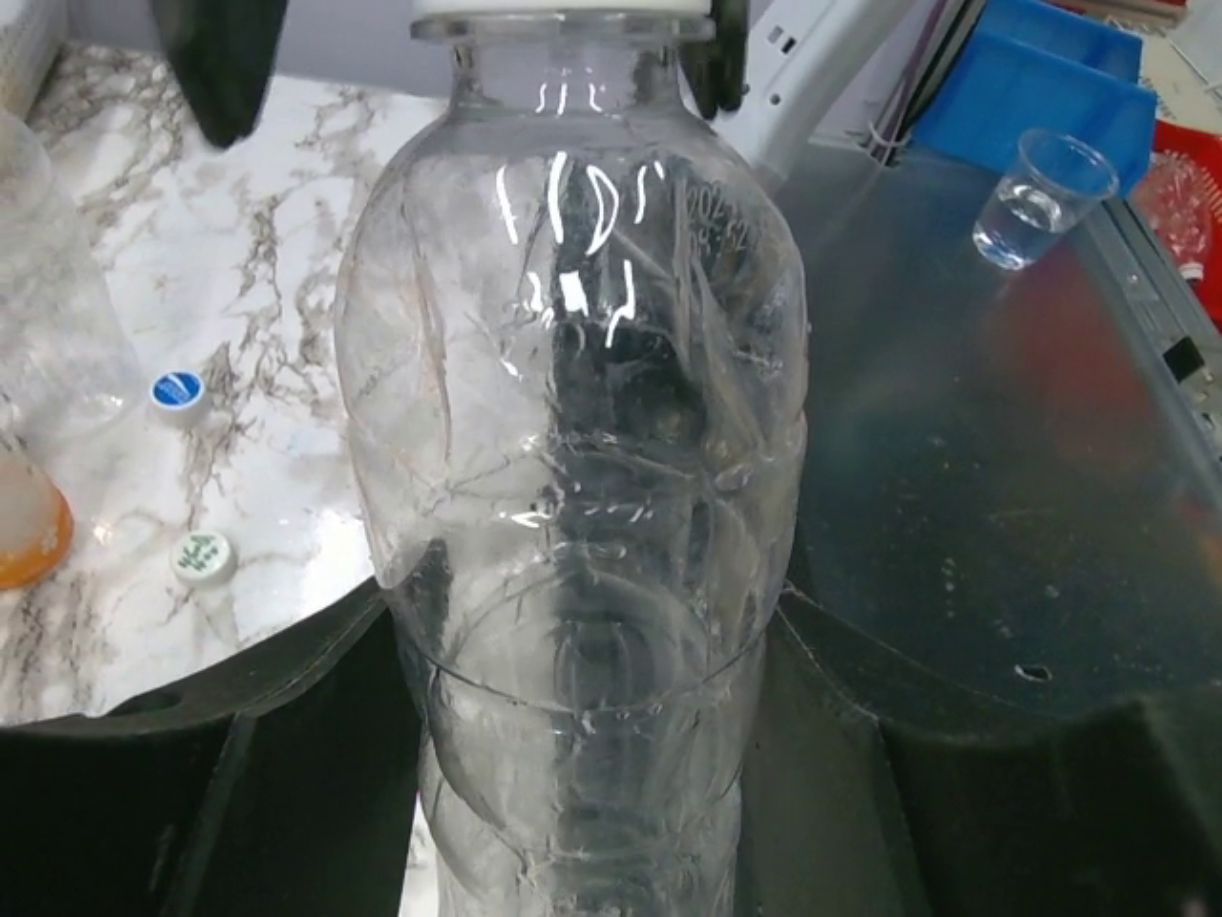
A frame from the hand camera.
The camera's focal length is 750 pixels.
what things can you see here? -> there's a clear plastic bottle, a couple of loose bottle caps, a clear cup with some liquid, blue and red bins, and dark gripper fingers.
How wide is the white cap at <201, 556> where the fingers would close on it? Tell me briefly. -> Something like 3.3 cm.
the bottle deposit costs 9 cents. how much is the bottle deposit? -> it's 9 cents.
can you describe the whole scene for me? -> a clear, crinkled plastic bottle is held up close between dark gripper fingers. on the left is a white marble-look surface with loose caps and more bottles, and on the right is a dark shiny surface with a clear cup on it. blue and red containers sit in the top right corner.
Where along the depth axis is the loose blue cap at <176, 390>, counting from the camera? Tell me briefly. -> That's 42.7 cm.
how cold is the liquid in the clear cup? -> i can't tell its temperature from a photo.
